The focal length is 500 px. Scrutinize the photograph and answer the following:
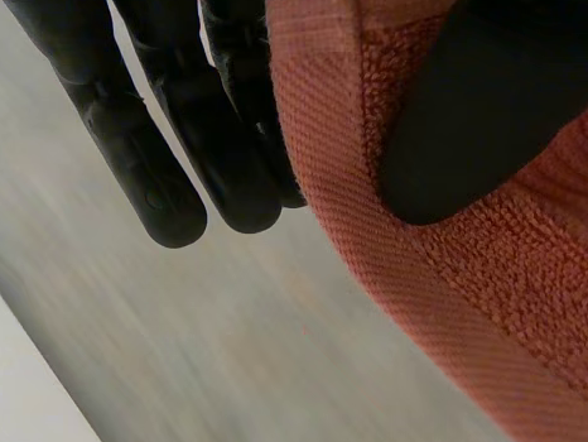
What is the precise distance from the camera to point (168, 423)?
519 mm

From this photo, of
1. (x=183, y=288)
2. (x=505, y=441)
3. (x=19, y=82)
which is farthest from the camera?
(x=19, y=82)

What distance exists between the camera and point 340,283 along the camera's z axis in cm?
52.8

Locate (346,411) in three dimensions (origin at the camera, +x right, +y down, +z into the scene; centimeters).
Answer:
(5.3, 19.3, 49.5)

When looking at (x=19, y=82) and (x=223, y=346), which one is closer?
(x=223, y=346)

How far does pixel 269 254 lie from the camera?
21.58 inches

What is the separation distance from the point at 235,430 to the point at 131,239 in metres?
0.24

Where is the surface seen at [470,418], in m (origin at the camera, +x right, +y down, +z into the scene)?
(0.173, 0.195, 0.475)

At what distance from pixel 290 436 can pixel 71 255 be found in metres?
0.33

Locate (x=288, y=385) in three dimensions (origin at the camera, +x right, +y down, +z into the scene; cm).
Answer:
(-0.6, 17.1, 51.0)

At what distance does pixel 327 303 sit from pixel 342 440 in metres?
0.14

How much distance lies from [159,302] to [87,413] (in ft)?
0.46

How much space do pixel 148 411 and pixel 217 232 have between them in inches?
8.10

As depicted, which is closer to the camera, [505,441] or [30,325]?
[505,441]

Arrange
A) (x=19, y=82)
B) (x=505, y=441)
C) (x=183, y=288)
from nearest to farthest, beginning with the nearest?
(x=505, y=441) → (x=183, y=288) → (x=19, y=82)

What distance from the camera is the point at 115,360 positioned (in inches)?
21.45

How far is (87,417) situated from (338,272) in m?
0.32

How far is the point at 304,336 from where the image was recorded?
1.706 feet

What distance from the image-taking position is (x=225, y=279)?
54.9cm

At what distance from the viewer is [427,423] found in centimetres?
48.0

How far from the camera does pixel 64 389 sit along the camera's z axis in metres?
0.54

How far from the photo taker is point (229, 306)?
0.54 meters
